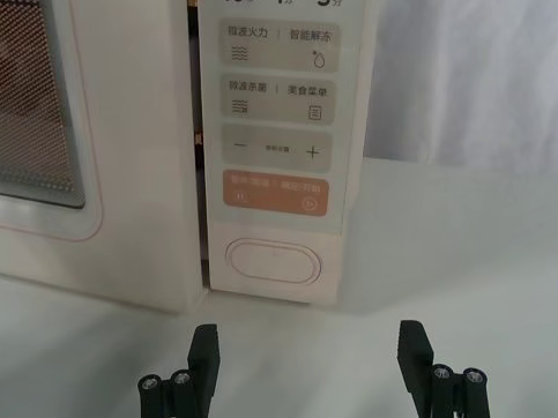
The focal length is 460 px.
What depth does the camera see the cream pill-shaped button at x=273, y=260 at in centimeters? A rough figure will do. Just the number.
27

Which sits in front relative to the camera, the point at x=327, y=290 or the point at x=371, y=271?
point at x=327, y=290

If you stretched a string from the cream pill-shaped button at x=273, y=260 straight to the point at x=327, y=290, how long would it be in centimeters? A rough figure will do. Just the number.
4

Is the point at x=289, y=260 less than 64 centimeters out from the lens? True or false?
True

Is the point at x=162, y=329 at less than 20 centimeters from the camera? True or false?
False

